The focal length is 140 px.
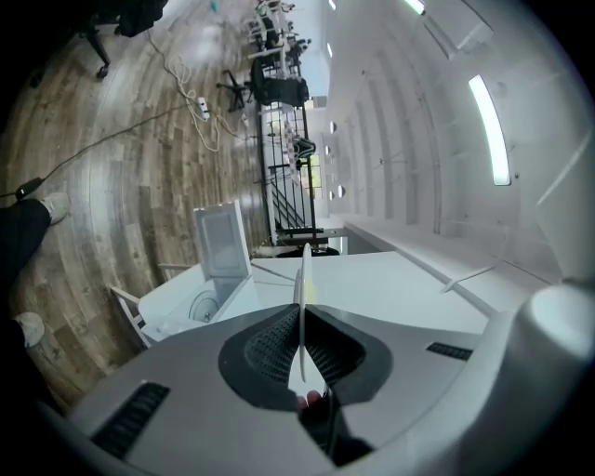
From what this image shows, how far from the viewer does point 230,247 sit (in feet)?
1.956

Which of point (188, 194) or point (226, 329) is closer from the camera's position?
point (226, 329)

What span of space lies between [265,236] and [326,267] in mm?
1676

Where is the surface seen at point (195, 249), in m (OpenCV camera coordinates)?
(-0.870, 0.113, 1.030)

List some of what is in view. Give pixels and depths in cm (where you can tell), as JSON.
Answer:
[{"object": "microwave", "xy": [177, 302], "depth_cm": 43.6}, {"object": "plate", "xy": [301, 279]}]

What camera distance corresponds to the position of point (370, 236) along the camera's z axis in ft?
8.616

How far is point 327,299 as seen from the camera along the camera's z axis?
3.082 ft

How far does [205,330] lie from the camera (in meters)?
0.063

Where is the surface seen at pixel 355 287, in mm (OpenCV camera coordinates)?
(454, 412, 1039)

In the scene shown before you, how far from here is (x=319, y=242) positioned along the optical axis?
2.948 metres

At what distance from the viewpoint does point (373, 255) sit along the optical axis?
65.58 inches

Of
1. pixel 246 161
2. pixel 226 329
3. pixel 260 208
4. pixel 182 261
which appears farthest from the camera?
pixel 260 208

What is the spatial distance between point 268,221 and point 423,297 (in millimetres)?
2827

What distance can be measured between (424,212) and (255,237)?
3.632 metres

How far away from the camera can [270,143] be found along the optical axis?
2673mm

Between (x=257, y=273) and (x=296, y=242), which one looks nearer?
(x=257, y=273)

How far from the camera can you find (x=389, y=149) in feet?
10.202

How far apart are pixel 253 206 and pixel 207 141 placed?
1281 millimetres
